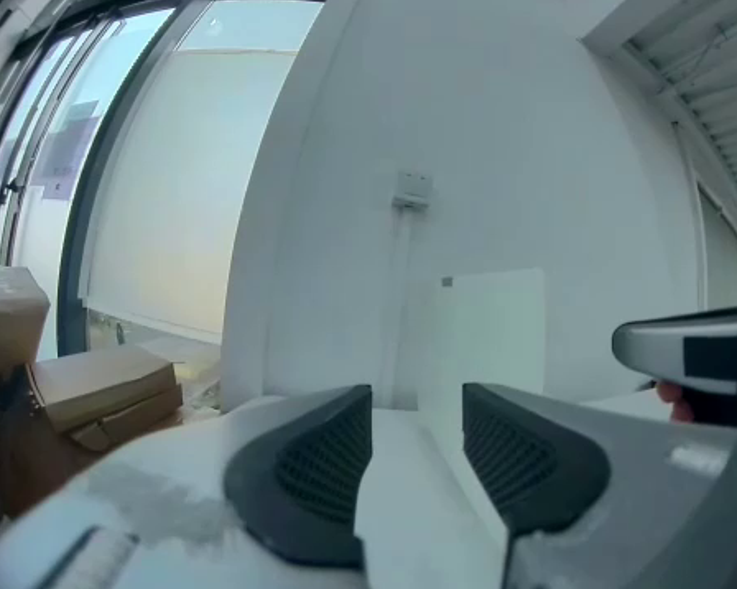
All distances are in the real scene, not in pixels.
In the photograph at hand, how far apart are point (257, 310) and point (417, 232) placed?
394 millimetres

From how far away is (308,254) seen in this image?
543 mm

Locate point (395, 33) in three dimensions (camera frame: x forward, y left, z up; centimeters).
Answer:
(52.1, -5.0, 80.1)

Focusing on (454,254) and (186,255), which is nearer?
(454,254)

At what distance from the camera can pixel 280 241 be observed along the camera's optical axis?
534 millimetres

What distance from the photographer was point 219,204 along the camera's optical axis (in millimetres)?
817

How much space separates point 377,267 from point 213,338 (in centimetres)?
68.7

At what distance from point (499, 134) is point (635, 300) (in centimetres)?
83.9

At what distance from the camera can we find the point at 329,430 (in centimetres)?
7.5

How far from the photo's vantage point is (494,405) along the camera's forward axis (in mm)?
74

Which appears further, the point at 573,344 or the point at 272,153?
the point at 573,344

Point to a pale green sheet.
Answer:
[486,334]

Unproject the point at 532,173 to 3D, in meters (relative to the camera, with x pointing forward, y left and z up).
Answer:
(0.576, -0.478, 0.352)

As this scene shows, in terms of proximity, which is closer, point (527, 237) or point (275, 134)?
point (275, 134)

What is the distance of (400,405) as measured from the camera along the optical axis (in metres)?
0.571

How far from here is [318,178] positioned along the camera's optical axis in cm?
53.6

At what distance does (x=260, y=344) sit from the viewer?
52.8cm

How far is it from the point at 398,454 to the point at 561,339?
1.924 ft
